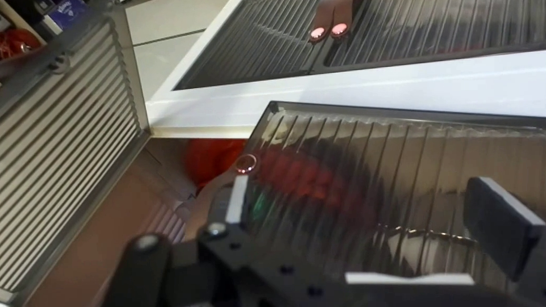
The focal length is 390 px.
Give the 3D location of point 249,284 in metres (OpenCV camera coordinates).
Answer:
(-0.006, 0.032, 0.095)

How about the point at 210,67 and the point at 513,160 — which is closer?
the point at 513,160

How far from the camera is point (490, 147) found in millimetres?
215

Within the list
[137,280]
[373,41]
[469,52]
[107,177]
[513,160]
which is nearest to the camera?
[137,280]

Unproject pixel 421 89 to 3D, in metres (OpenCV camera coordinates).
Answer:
(0.102, -0.044, 0.261)

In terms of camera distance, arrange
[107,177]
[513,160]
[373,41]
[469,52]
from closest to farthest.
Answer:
[513,160] → [469,52] → [373,41] → [107,177]

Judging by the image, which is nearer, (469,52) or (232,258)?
(232,258)

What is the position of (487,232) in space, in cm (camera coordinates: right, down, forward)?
(8.0, 2.9, 14.2)

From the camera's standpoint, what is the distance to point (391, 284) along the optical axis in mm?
97

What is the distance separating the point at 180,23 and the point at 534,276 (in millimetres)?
1515

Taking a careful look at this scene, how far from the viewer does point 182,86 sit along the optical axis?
0.453 metres

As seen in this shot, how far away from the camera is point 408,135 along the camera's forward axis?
0.805 feet

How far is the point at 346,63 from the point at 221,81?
0.147 metres

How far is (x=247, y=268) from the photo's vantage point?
94mm

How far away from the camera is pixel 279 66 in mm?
382

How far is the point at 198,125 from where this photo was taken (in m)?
0.369

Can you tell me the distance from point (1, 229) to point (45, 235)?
0.064m

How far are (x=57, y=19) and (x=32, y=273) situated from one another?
2.206 m

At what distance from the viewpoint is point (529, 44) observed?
240 mm

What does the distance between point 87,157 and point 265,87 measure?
170mm

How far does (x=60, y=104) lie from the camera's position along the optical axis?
0.276 metres

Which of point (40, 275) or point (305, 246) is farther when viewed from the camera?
point (40, 275)

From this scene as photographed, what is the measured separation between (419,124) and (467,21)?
0.348ft
